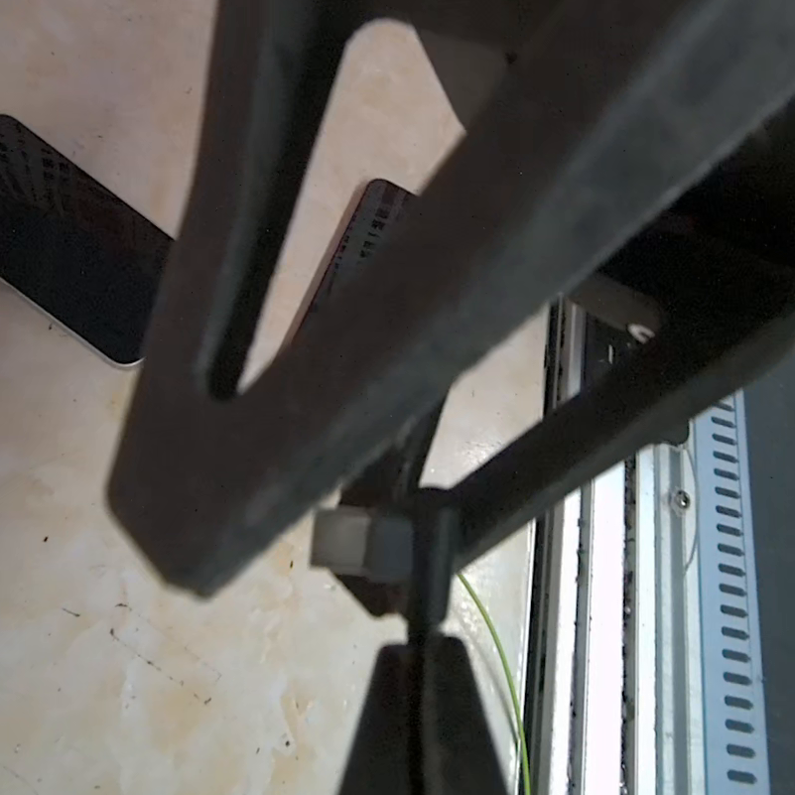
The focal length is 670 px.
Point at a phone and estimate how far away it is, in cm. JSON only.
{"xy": [5, 198], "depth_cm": 35.4}
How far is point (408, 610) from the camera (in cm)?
9.3
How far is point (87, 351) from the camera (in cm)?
34.4
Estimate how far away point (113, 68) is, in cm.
41.4
